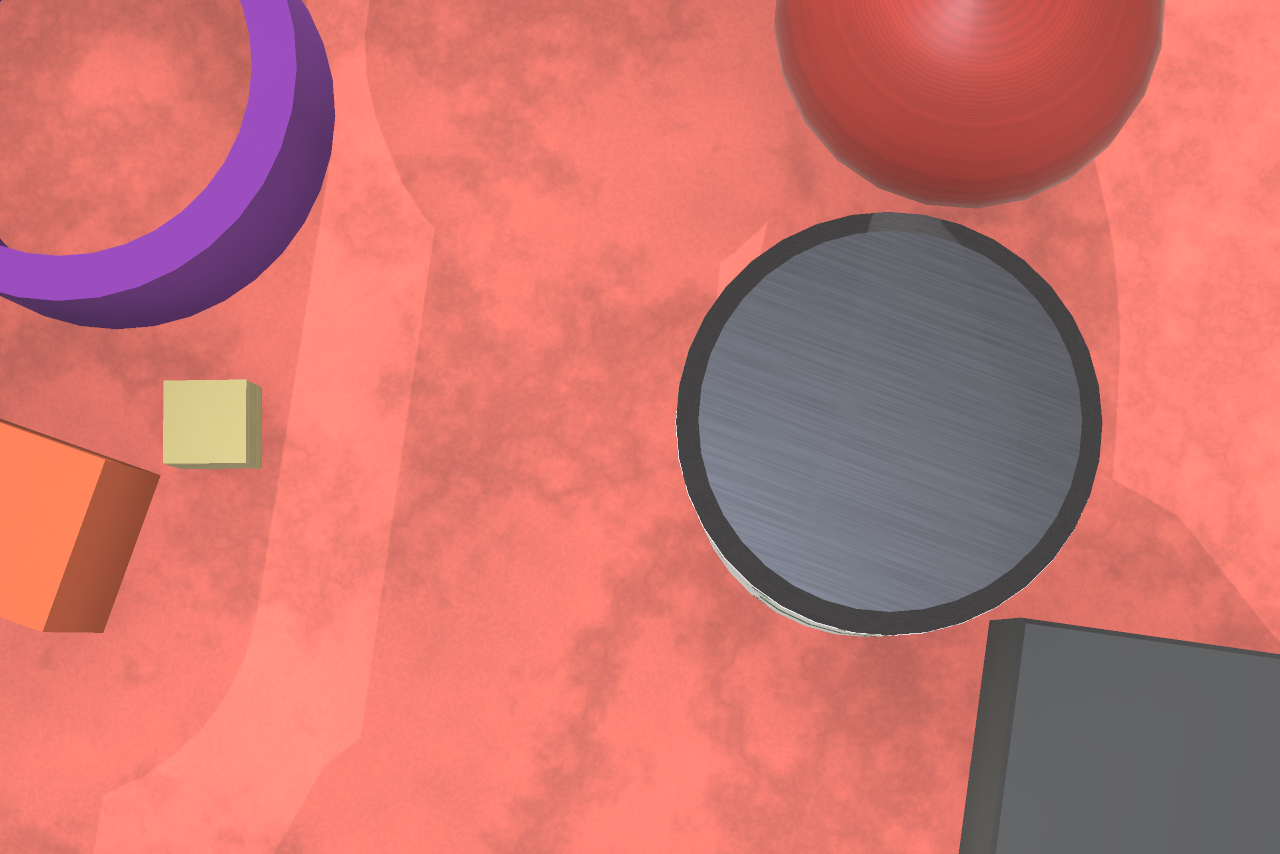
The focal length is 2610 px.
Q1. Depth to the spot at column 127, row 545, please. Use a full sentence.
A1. Looking through the camera, the spot at column 127, row 545 is about 55.8 cm away.

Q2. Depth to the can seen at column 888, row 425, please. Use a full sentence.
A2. Looking through the camera, the can seen at column 888, row 425 is about 45.0 cm away.

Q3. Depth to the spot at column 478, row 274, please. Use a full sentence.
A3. Looking through the camera, the spot at column 478, row 274 is about 56.7 cm away.

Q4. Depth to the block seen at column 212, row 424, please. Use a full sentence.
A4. Looking through the camera, the block seen at column 212, row 424 is about 54.9 cm away.

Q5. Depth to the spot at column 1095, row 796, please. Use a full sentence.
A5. Looking through the camera, the spot at column 1095, row 796 is about 48.4 cm away.

